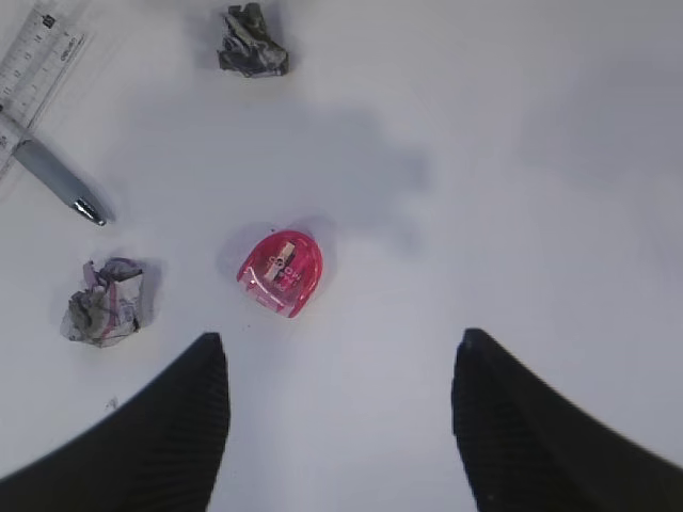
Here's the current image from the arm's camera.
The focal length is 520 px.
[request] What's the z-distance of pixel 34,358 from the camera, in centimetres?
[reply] I'd say 27.4 cm.
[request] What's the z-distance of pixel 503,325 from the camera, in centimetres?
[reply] I'd say 27.2 cm.
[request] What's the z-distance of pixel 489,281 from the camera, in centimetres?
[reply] I'd say 27.1 cm.
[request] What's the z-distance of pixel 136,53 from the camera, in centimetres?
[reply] I'd say 26.9 cm.
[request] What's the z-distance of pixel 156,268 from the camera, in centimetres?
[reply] I'd say 27.3 cm.
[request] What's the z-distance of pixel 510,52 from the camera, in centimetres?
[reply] I'd say 26.8 cm.
